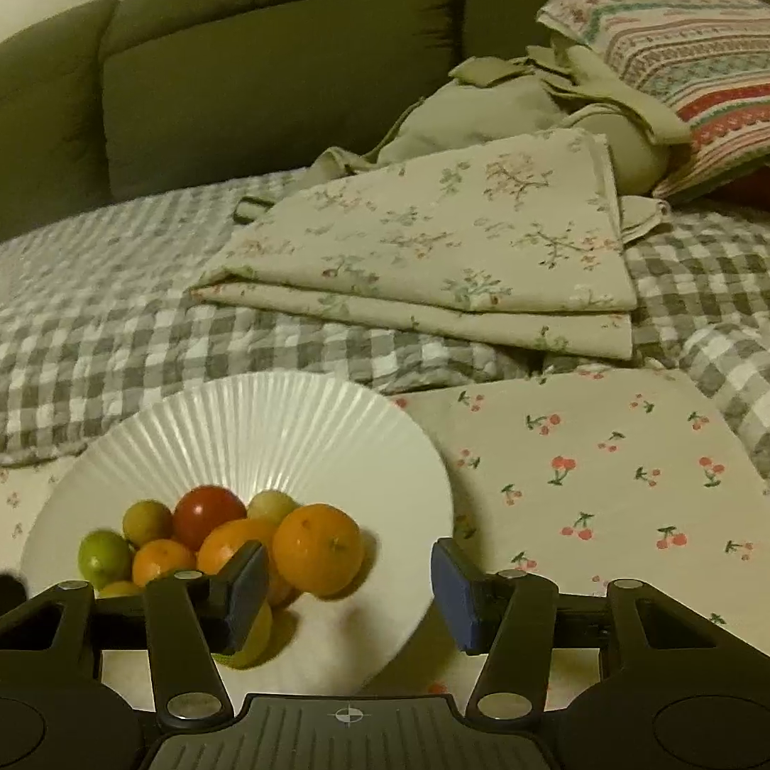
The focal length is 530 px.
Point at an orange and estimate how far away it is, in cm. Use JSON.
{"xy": [320, 549], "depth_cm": 20.7}
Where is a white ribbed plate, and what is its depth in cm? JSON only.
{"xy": [304, 434], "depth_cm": 28.1}
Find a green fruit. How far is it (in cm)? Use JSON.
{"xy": [103, 553], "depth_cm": 22.3}
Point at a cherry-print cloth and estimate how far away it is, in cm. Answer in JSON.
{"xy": [588, 479], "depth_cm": 23.9}
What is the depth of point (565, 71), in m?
0.458
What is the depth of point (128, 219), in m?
0.627
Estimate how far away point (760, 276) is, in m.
0.296
